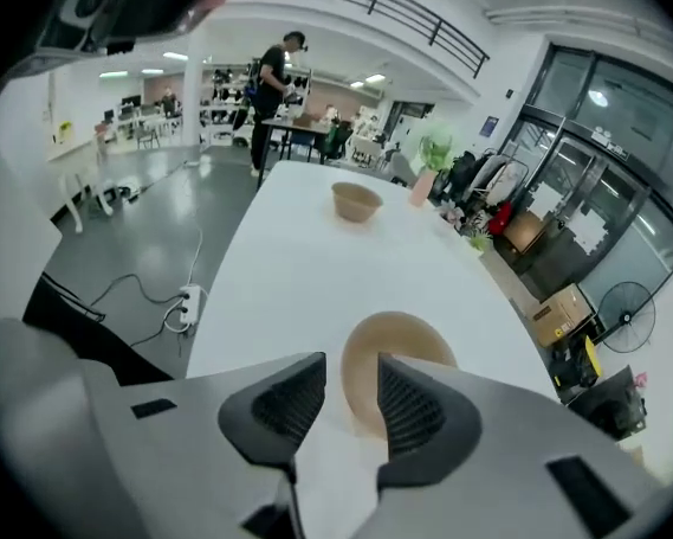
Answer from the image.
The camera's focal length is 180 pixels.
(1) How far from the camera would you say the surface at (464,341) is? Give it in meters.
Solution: About 0.235 m
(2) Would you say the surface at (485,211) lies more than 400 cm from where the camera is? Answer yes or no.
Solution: No
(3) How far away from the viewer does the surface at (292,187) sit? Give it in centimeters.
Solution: About 43.9 cm
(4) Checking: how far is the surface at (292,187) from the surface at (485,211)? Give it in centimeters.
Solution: About 365.8 cm
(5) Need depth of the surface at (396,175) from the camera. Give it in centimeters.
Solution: About 139.0 cm
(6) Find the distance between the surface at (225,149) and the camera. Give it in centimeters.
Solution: About 280.2 cm
